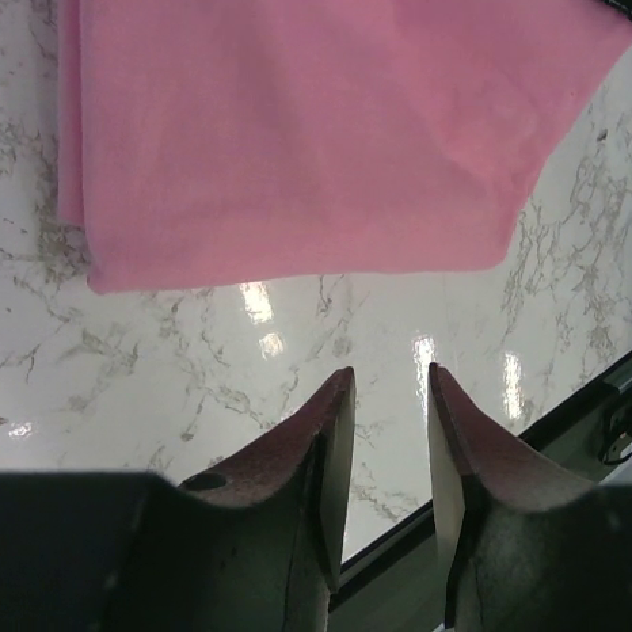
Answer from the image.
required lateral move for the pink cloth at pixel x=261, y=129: left
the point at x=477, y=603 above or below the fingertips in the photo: below
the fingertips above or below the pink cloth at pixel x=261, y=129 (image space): below
